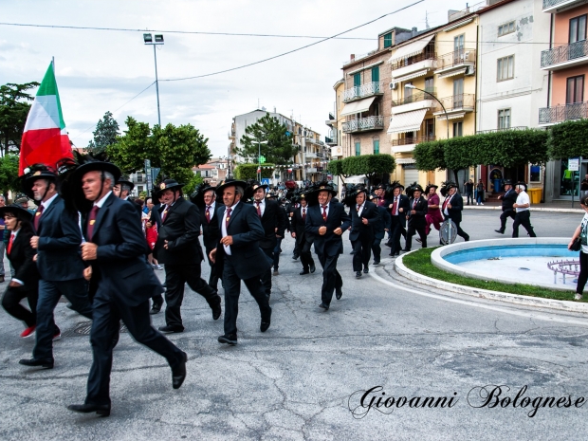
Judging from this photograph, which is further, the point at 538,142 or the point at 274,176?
the point at 274,176

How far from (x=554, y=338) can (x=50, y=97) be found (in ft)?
33.6

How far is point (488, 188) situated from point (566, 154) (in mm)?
10225

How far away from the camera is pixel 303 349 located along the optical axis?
5.24 m

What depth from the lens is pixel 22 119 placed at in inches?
1777

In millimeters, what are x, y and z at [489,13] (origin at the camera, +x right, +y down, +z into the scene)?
(13957, -14747, 35500)

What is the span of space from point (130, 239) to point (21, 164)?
7210mm

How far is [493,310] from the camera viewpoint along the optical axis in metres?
6.86

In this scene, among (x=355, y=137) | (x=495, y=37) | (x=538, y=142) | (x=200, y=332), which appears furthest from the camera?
(x=355, y=137)

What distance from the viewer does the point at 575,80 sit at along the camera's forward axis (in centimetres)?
3070

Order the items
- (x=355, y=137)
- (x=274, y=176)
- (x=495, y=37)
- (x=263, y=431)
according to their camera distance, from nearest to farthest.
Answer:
(x=263, y=431) < (x=495, y=37) < (x=355, y=137) < (x=274, y=176)

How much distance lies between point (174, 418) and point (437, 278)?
6.18 metres

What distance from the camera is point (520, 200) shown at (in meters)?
13.1

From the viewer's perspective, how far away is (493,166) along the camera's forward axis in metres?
36.4

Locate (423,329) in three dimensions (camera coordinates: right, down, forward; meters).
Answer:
(1.55, 1.31, 5.95)

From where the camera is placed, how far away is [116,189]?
334 inches

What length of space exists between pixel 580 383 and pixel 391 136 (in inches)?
1769

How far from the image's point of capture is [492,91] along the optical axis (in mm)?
36006

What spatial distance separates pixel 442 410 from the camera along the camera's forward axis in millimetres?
3807

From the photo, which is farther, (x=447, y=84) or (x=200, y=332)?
(x=447, y=84)

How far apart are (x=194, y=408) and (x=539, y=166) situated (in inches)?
1331

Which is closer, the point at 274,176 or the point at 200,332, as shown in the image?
the point at 200,332

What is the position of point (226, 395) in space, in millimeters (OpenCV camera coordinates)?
(-564, 1459, 4070)
